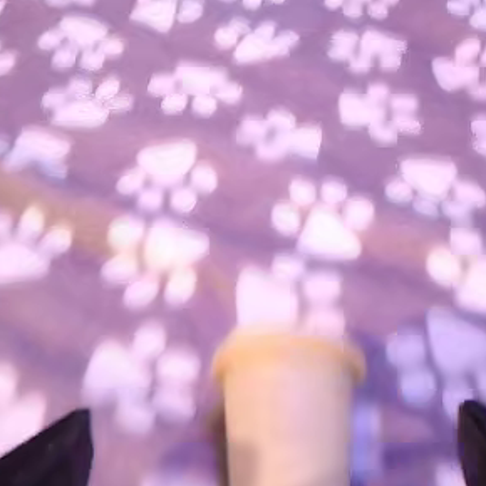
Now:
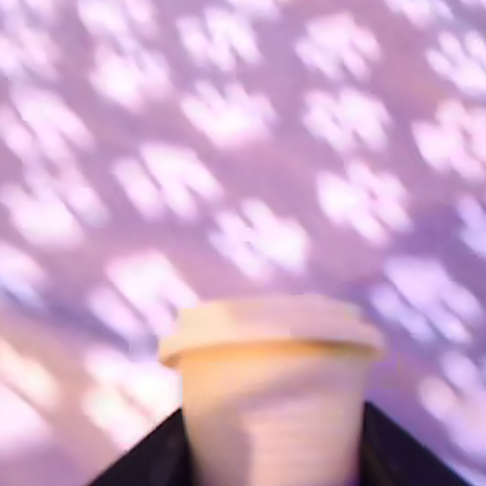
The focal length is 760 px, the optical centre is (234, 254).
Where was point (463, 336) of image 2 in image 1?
[470, 219]
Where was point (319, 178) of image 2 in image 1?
[340, 94]
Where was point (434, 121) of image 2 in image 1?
[452, 57]
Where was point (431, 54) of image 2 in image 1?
[450, 1]
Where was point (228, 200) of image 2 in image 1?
[253, 106]
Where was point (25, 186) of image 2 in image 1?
[67, 88]
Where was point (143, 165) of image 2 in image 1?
[176, 79]
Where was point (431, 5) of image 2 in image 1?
out of view
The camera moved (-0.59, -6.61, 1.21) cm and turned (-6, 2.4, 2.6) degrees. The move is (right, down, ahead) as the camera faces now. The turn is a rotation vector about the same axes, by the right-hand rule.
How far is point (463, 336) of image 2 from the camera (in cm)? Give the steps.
In image 1: (470, 219)
Lens distortion: small
Corrected for the turn = (470, 219) rotated by (6, -2.4, -2.6) degrees = (434, 129)
Disparity in y = 129 - 336 = -207 px
Pixels from centre = 129 - 254 = -125 px
Depth = (focal length · move down - pixels from centre · move ahead) / disparity = (760 · (-6.61) - (-125) · 1.21) / (-207) = (-5023.6 - (-151.25)) / (-207) = -4872.35 / (-207) = 23.5 cm
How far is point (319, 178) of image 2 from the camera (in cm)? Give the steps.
In image 1: (340, 94)
Lens distortion: small
Corrected for the turn = (340, 94) rotated by (6, -2.4, -2.6) degrees = (301, 6)
Disparity in y = 6 - 178 = -172 px
Pixels from centre = 6 - 254 = -248 px
Depth = (focal length · move down - pixels from centre · move ahead) / disparity = (760 · (-6.61) - (-248) · 1.21) / (-172) = (-5023.6 - (-300.08)) / (-172) = -4723.52 / (-172) = 27.5 cm
